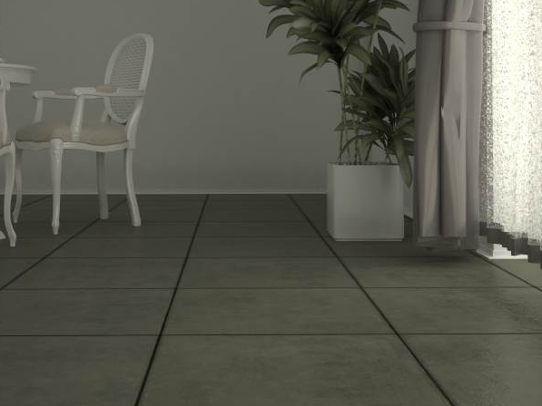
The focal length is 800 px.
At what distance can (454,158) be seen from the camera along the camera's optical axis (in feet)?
10.1

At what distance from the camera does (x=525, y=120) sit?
2.74 m

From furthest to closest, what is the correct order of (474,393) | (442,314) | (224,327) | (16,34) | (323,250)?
1. (16,34)
2. (323,250)
3. (442,314)
4. (224,327)
5. (474,393)

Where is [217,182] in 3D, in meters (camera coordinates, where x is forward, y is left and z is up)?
(6.27, 0.42, 0.16)

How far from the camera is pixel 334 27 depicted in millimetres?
3516

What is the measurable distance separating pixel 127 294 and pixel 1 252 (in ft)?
3.54

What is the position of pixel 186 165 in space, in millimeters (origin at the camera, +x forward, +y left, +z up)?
(6240, 658, 293)

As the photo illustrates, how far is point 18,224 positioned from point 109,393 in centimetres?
290

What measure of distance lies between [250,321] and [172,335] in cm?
25

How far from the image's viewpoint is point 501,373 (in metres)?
1.83

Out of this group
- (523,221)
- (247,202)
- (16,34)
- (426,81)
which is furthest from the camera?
(16,34)

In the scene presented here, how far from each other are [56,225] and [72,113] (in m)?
2.40

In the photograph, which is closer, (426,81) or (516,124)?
(516,124)

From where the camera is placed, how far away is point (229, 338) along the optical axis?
2.10m

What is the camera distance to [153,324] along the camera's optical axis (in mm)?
2232

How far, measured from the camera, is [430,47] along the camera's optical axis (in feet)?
10.1

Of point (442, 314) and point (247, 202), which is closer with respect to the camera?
point (442, 314)

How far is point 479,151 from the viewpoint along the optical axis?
10.7ft

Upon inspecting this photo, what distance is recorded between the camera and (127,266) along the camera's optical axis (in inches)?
122

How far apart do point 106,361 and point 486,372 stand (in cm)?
86

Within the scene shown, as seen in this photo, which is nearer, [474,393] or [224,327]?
[474,393]

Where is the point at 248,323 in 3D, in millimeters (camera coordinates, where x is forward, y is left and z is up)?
(2248, 63, -329)

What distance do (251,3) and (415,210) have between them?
3.47 m
